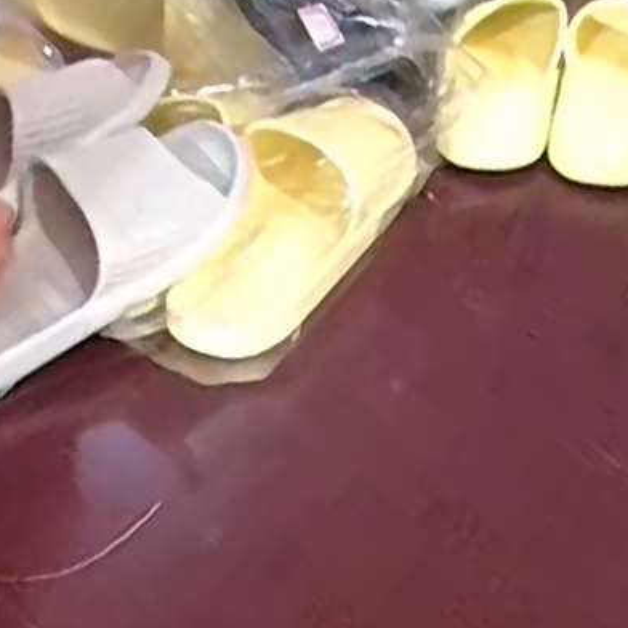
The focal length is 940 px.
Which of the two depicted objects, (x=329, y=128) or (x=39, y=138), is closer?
(x=39, y=138)

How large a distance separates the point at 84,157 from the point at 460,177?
0.27 meters

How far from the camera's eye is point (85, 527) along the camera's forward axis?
1.716ft

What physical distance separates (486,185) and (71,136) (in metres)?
0.29

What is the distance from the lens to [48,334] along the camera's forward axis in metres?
0.55

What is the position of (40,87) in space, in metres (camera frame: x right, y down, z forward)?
(-0.175, -0.145, 0.611)

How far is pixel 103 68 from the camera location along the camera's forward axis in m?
0.67

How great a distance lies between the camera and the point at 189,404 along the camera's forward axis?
1.808ft

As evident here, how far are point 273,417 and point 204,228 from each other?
0.422 ft

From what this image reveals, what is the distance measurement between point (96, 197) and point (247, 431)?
171 millimetres

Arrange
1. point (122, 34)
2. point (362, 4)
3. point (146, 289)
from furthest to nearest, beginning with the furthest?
point (122, 34) > point (362, 4) > point (146, 289)

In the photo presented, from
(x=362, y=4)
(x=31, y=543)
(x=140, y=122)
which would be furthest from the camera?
(x=362, y=4)

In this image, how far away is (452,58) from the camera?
767 millimetres

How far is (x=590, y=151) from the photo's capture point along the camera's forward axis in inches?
27.79

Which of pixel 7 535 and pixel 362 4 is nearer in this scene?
pixel 7 535

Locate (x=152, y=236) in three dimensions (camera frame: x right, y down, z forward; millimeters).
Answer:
(-98, -47, 574)

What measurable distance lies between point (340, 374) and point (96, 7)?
1.346 feet

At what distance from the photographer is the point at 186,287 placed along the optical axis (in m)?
0.59

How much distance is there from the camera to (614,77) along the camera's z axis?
75.2 cm

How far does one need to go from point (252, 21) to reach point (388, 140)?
14.4 cm

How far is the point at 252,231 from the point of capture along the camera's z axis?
23.37 inches

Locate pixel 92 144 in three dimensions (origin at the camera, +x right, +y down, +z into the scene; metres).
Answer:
(-0.142, -0.108, 0.609)

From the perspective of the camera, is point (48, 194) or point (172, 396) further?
point (48, 194)
